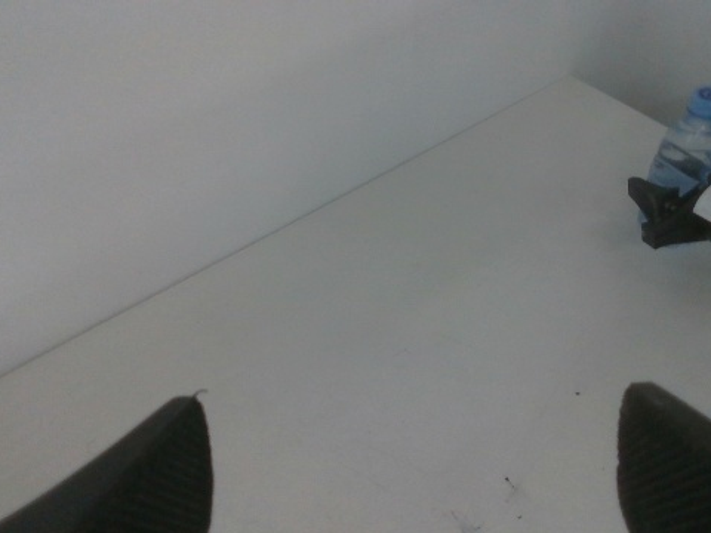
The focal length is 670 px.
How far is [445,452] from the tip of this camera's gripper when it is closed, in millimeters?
444

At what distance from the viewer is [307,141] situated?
0.697 meters

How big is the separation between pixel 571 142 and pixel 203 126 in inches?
17.10

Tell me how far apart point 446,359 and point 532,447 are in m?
0.112

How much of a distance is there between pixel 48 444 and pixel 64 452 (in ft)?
0.062

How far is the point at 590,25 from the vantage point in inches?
34.02

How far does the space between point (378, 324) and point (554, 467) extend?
8.20 inches

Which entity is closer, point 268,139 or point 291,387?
point 291,387

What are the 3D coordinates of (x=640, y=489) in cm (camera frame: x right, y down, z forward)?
(4.6, 3.6, 10.8)

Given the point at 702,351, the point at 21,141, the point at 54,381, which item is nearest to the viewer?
the point at 21,141

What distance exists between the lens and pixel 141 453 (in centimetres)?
9.5

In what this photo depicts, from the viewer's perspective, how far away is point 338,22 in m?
0.631

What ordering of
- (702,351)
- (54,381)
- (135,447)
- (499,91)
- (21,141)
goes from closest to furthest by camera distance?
1. (135,447)
2. (21,141)
3. (702,351)
4. (54,381)
5. (499,91)

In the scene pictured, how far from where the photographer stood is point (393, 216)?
2.443 feet

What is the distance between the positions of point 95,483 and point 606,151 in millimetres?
778

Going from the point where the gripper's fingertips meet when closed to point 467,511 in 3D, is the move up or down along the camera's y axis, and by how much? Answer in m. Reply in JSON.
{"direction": "down", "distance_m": 0.155}

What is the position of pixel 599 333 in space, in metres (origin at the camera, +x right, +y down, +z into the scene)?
(0.223, 0.062, 0.603)

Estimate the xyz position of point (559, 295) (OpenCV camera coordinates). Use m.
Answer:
(0.197, 0.028, 0.640)

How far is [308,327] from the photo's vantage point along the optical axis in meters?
0.650

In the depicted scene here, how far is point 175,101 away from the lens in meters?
0.582

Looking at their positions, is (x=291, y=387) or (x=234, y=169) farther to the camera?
(x=234, y=169)

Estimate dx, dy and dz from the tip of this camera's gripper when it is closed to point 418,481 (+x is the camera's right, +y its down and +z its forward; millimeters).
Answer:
(39, 138, 407)

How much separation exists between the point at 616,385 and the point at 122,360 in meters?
0.449

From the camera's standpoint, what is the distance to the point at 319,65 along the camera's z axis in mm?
647

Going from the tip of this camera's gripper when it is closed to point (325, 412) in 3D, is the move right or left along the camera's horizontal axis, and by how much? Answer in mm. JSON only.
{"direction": "left", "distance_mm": 37}

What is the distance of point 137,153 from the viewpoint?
23.21 inches

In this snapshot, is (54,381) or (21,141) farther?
(54,381)
